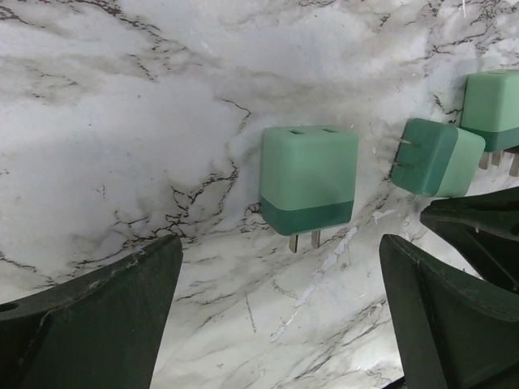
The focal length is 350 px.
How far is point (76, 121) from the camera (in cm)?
12.6
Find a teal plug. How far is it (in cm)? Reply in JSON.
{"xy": [309, 153], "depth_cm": 14.9}
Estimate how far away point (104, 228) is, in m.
0.14
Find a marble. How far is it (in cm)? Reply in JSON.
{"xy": [120, 95], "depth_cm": 13.0}
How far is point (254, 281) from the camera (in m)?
0.19
